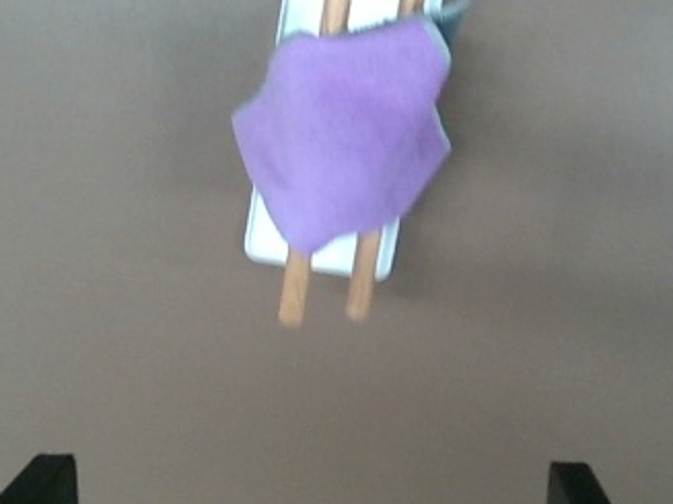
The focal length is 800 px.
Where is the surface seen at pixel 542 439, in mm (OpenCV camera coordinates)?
(160, 144, 621)

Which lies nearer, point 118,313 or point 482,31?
point 482,31

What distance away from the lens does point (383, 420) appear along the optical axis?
617mm

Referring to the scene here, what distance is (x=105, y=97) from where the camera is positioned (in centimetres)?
55.7

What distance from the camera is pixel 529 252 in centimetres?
58.4

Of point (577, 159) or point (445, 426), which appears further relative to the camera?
point (445, 426)

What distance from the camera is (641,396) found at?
0.612 metres

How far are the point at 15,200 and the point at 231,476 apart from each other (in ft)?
0.860

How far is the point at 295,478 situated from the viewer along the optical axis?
0.628 metres

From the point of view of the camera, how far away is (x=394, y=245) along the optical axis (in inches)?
22.89

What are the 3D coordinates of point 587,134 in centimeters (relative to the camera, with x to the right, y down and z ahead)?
(18.1, -8.5, 56.3)

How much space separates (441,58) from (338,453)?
1.104 ft

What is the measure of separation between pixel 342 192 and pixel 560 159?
0.209 m

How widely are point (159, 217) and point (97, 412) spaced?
160 mm

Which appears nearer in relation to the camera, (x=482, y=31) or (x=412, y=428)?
(x=482, y=31)

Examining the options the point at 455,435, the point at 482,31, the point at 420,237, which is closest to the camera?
the point at 482,31

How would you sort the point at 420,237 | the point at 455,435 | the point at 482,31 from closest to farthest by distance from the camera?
the point at 482,31
the point at 420,237
the point at 455,435

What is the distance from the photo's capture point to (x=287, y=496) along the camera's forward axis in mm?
632

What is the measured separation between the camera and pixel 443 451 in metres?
0.623

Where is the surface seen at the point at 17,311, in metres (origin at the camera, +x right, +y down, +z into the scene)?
(-0.233, 0.043, 0.595)

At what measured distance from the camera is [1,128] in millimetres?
562

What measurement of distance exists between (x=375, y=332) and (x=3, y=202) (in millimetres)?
285

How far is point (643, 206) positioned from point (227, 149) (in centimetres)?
30.5
